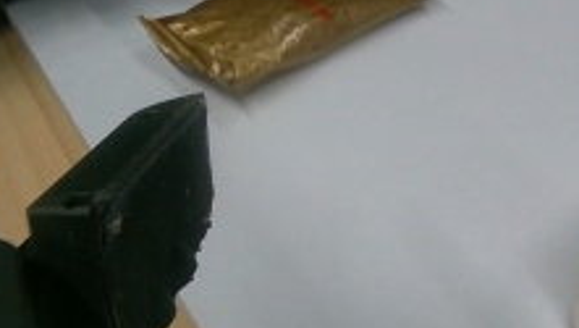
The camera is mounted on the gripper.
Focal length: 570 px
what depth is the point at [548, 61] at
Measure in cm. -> 35.9 cm
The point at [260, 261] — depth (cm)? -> 26.7 cm
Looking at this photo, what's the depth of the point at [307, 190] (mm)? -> 294 mm
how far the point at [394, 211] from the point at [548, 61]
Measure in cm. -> 17.0 cm
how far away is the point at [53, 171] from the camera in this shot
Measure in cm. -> 33.2 cm
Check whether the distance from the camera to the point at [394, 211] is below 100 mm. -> No
